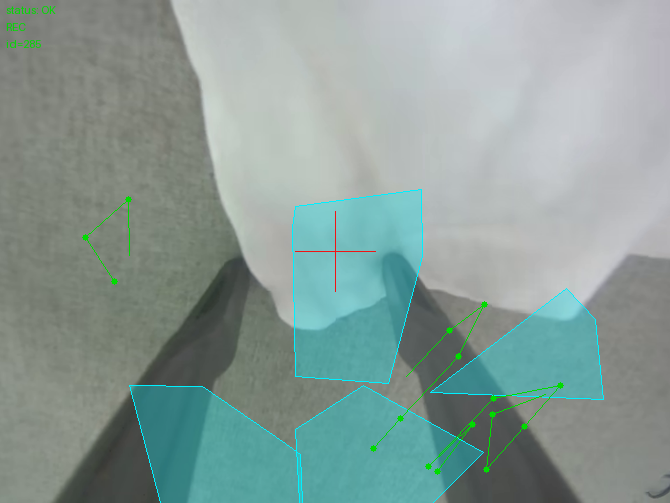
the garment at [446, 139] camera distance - 0.081 meters
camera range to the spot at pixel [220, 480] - 0.136 meters
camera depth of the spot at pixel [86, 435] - 0.128 meters
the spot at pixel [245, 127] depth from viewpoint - 0.078 meters
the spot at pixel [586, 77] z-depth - 0.074 meters
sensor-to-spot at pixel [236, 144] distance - 0.079 meters
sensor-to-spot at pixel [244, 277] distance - 0.094 meters
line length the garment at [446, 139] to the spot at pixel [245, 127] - 0.048 meters
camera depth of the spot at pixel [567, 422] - 0.128 meters
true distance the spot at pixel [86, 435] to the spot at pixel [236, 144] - 0.129 meters
